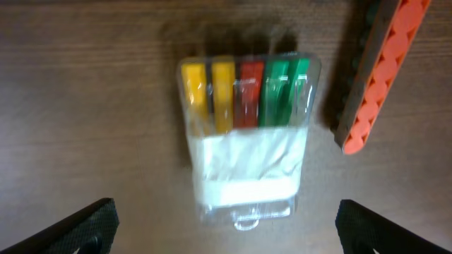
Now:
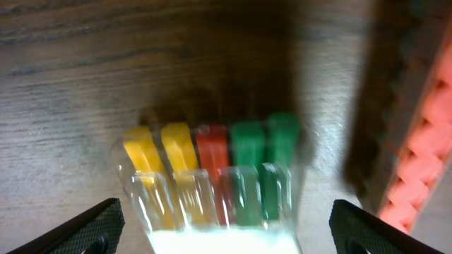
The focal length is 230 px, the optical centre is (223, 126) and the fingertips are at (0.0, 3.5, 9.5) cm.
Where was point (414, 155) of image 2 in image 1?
[373, 83]
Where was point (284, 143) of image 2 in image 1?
[301, 65]
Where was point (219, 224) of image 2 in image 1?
[257, 126]
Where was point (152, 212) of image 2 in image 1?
[205, 121]
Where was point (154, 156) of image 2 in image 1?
[205, 77]
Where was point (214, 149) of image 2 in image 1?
[257, 69]
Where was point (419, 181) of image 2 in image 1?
[374, 102]
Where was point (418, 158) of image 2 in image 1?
[375, 85]
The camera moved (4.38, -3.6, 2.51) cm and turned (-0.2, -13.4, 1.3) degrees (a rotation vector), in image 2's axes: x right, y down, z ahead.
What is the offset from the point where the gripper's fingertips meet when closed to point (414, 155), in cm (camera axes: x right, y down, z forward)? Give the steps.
Same point in image 1: (373, 83)
Lens distortion: small
Without the rotation = (373, 83) rotated by (0.2, 13.4, -1.3) degrees = (464, 68)
Parallax in y = 68 - 155 = -87 px
Pixels from centre = 68 - 126 = -58 px
Depth = (focal length × move down - pixels from centre × move ahead) / parallax = (230 × (-3.6) - (-58) × 2.51) / (-87) = (-828 - (-145.58)) / (-87) = -682.42 / (-87) = 7.8 cm
Right of the camera = (x - centre x) × depth / focal length = (414 - 223) × 7.8 / 230 = 6.5 cm
Down from the camera = (y - centre y) × depth / focal length = (155 - 126) × 7.8 / 230 = 1.0 cm
Offset = (right, down, depth) - fingertips = (6.5, 1.0, 7.8) - (0.0, 3.5, 9.5) = (6.5, -2.5, -1.7) cm
Is that point where the fingertips would close? no
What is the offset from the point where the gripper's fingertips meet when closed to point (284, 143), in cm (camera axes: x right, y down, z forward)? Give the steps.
Same point in image 1: (301, 65)
Lens distortion: small
Without the rotation = (301, 65) rotated by (0.2, 13.4, -1.3) degrees = (366, 54)
Parallax in y = 54 - 143 = -89 px
Pixels from centre = 54 - 126 = -72 px
Depth = (focal length × move down - pixels from centre × move ahead) / parallax = (230 × (-3.6) - (-72) × 2.51) / (-89) = (-828 - (-180.72)) / (-89) = -647.28 / (-89) = 7.3 cm
Right of the camera = (x - centre x) × depth / focal length = (284 - 223) × 7.3 / 230 = 1.9 cm
Down from the camera = (y - centre y) × depth / focal length = (143 - 126) × 7.3 / 230 = 0.5 cm
Offset = (right, down, depth) - fingertips = (1.9, 0.5, 7.3) - (0.0, 3.5, 9.5) = (1.9, -3.0, -2.2) cm
Is that point where the fingertips would close? no
